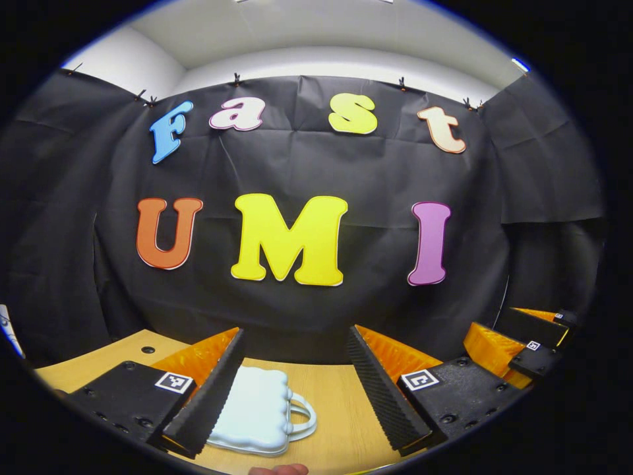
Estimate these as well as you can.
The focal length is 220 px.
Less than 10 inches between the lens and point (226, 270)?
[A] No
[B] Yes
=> A
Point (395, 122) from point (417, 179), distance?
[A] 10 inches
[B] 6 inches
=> A
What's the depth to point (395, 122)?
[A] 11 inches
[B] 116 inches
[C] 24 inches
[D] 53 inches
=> C
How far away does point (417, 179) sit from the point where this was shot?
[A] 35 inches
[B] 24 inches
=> B
